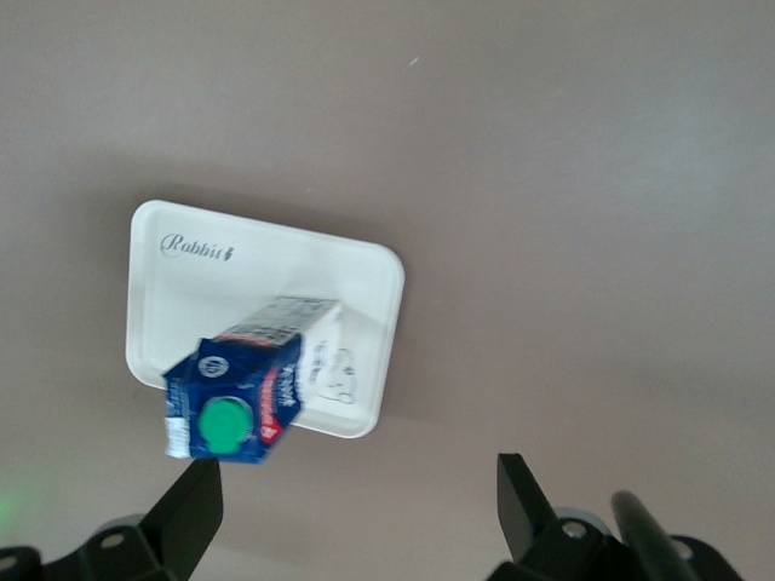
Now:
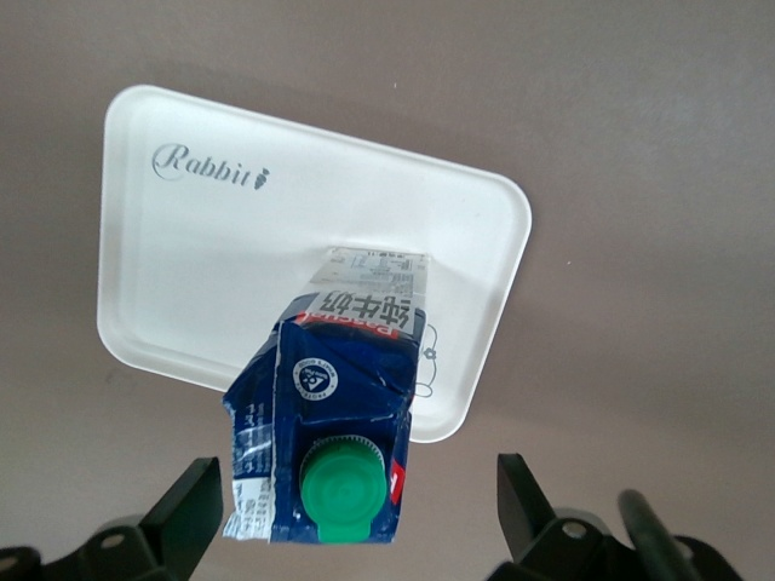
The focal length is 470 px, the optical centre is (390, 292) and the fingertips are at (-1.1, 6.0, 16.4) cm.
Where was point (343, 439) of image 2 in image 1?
[225, 398]
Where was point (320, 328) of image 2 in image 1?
[223, 342]
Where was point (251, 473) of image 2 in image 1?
[178, 415]
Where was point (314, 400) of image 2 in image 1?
[211, 377]
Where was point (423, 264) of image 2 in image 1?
[329, 306]
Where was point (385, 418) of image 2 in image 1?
[248, 387]
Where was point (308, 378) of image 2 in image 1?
[209, 366]
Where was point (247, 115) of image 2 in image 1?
[217, 215]
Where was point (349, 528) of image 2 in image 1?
[224, 444]
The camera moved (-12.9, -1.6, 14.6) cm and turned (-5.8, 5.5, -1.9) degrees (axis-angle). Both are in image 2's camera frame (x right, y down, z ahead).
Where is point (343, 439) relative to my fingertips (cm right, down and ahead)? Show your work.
In image 1: (225, 398)
Lens distortion: small
Without the rotation = (225, 398) rotated by (5.8, -5.5, 1.9) degrees = (173, 346)
Shift in x = 173 − 343 = -170 px
Pixels from centre = 173 − 390 = -217 px
Depth = (focal length × move right − pixels from centre × move ahead) / shift = (470 × (-12.9) − (-217) × 14.6) / (-170) = (-6063 − (-3168.2)) / (-170) = -2894.8 / (-170) = 17.0 cm
Right of the camera = (x − centre x) × depth / focal length = (343 − 390) × 17.0 / 470 = -1.7 cm
Down from the camera = (y − centre y) × depth / focal length = (439 − 292) × 17.0 / 470 = 5.3 cm
From the fingertips = (right, down, depth) − fingertips = (-1.7, 5.3, 17.0) − (-1.1, 6.0, 16.4) = (-0.6, -0.7, 0.6) cm
Would the fingertips close on that exact spot? maybe
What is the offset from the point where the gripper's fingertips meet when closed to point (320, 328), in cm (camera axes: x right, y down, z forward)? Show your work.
In image 1: (223, 342)
Lens distortion: small
Without the rotation = (223, 342) rotated by (5.8, -5.5, 1.9) degrees = (170, 289)
Shift in x = 170 − 320 = -150 px
Pixels from centre = 170 − 390 = -220 px
Depth = (focal length × move right − pixels from centre × move ahead) / shift = (470 × (-12.9) − (-220) × 14.6) / (-150) = (-6063 − (-3212)) / (-150) = -2851 / (-150) = 19.0 cm
Right of the camera = (x − centre x) × depth / focal length = (320 − 390) × 19.0 / 470 = -2.8 cm
Down from the camera = (y − centre y) × depth / focal length = (328 − 292) × 19.0 / 470 = 1.5 cm
From the fingertips = (right, down, depth) − fingertips = (-2.8, 1.5, 19.0) − (-1.1, 6.0, 16.4) = (-1.7, -4.5, 2.6) cm
Would the fingertips close on that exact spot? no
